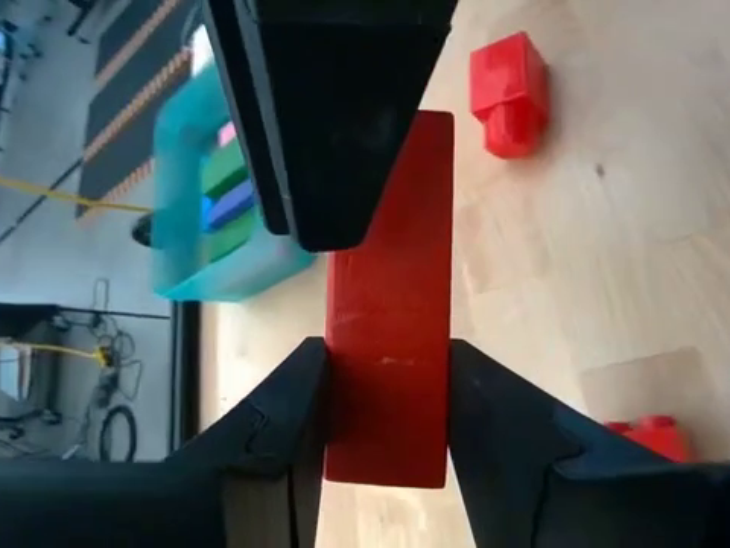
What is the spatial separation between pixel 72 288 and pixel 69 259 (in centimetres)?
23.2

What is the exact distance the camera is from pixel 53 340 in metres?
2.603

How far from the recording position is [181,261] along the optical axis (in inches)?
15.03

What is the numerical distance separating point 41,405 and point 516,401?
3.118 meters

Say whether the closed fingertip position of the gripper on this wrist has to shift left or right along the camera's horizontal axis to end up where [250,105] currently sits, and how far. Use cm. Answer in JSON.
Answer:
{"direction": "left", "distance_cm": 2.5}

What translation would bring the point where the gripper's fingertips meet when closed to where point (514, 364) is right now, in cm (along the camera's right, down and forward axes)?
(7.0, 2.5, 14.1)

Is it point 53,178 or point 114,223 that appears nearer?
point 114,223

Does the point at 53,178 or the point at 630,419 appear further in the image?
the point at 53,178

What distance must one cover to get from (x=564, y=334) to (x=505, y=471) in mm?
184

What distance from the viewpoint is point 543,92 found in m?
0.267

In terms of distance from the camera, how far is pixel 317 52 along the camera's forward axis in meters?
0.063

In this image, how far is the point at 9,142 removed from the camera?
4.505m

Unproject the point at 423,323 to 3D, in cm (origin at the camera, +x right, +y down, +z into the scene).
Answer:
(1.1, 0.9, 9.1)

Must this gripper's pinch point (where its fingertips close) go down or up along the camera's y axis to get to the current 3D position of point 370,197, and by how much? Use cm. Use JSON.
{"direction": "up", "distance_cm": 3.3}

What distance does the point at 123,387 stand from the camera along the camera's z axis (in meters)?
2.146

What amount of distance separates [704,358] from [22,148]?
5.224 meters

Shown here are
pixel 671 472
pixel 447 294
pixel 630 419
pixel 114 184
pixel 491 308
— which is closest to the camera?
pixel 671 472

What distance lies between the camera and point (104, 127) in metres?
3.061

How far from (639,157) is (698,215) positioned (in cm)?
3.9

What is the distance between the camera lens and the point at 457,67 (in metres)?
0.318

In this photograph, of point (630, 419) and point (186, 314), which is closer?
point (630, 419)

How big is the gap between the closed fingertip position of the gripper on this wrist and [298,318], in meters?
0.252

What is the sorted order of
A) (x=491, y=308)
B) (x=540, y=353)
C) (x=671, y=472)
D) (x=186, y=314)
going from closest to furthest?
(x=671, y=472) → (x=540, y=353) → (x=491, y=308) → (x=186, y=314)

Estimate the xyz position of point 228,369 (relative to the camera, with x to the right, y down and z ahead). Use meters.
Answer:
(-0.110, 0.077, 0.391)

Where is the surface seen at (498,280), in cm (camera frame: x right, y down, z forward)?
(7.1, 0.4, 26.8)

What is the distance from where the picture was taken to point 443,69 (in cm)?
32.6

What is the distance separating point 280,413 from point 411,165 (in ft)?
0.172
